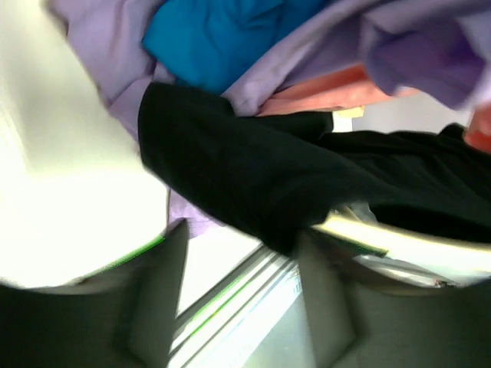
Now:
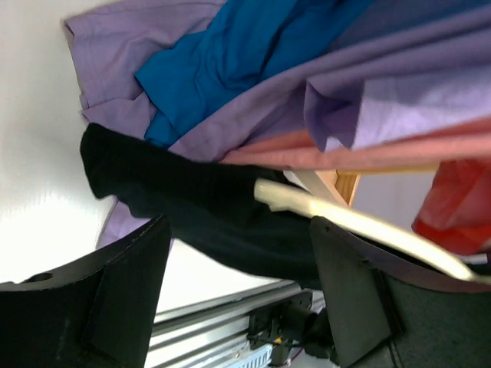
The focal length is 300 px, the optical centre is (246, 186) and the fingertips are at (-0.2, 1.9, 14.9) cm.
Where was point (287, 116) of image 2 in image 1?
[326, 51]
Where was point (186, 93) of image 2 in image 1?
[200, 46]
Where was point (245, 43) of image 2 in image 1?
out of view
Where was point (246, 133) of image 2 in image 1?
[282, 79]
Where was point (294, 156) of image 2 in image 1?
[346, 94]
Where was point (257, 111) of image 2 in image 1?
[294, 56]
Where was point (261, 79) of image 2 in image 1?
[295, 14]
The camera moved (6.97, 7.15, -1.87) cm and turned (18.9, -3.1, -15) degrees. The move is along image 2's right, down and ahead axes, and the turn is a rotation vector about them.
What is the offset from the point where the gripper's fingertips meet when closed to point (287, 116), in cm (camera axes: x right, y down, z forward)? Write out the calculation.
Match in image 1: (326, 51)
Lens distortion: small
Corrected for the turn = (326, 51) rotated by (-18.9, 3.1, 15) degrees = (355, 181)
Disparity in x = 355 - 287 = 68 px
Pixels from centre = 355 - 246 = 109 px
Depth = (focal length * move right - pixels from centre * move ahead) / disparity = (300 * 6.97 - 109 * (-1.87)) / 68 = (2091 - (-203.83)) / 68 = 2294.83 / 68 = 33.7 cm
Right of the camera = (x - centre x) * depth / focal length = (287 - 246) * 33.7 / 300 = 4.6 cm
Down from the camera = (y - centre y) * depth / focal length = (116 - 186) * 33.7 / 300 = -7.9 cm
From the fingertips = (right, down, depth) - fingertips = (4.6, -7.9, 33.7) - (-0.2, 1.9, 14.9) = (4.8, -9.8, 18.8) cm
Would closing now pinch that exact spot? no
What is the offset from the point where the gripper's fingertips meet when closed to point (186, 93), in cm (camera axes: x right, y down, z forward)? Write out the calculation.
Match in image 1: (200, 46)
Lens distortion: small
Corrected for the turn = (200, 46) rotated by (-18.9, 3.1, 15) degrees = (242, 149)
Disparity in x = 242 - 186 = 56 px
Pixels from centre = 242 - 246 = -4 px
Depth = (focal length * move right - pixels from centre * move ahead) / disparity = (300 * 6.97 - (-4) * (-1.87)) / 56 = (2091 - 7.48) / 56 = 2083.52 / 56 = 37.2 cm
Right of the camera: about -7.5 cm
Down from the camera: about -11.7 cm
From the fingertips = (right, down, depth) - fingertips = (-7.5, -11.7, 37.2) - (-0.2, 1.9, 14.9) = (-7.3, -13.6, 22.3) cm
Would closing now pinch that exact spot? no
